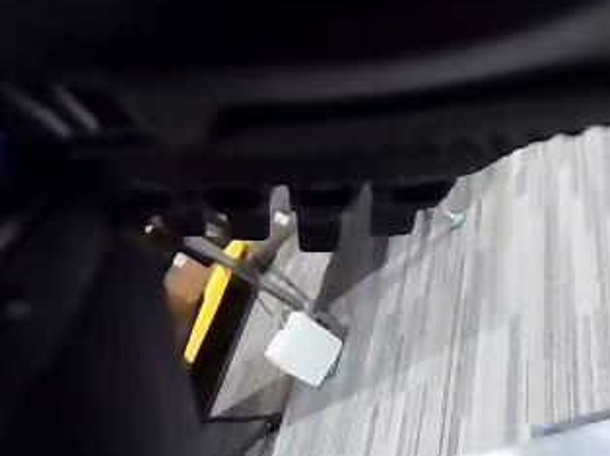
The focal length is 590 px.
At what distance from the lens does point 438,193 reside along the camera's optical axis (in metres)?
0.12

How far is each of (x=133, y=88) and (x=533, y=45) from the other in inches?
1.41

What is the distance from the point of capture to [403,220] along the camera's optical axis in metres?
0.13

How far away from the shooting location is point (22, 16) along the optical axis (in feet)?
0.16

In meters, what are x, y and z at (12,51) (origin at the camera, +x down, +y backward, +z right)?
(-0.016, -0.052, -0.026)

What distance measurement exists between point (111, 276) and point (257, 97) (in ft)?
0.08

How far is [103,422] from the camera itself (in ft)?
0.19

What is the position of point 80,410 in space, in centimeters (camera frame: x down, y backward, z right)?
(1.8, -5.6, -2.3)

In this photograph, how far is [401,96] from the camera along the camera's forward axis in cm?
5.9

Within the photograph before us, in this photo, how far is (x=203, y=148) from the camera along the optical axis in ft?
0.20

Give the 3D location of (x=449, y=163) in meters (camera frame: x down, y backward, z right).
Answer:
(-0.007, -0.073, 0.017)

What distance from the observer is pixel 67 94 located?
5.5cm

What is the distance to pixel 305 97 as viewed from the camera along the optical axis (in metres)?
0.06

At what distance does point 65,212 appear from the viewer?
5.5 cm

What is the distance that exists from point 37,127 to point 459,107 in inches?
1.62

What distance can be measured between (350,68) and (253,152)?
0.01 meters
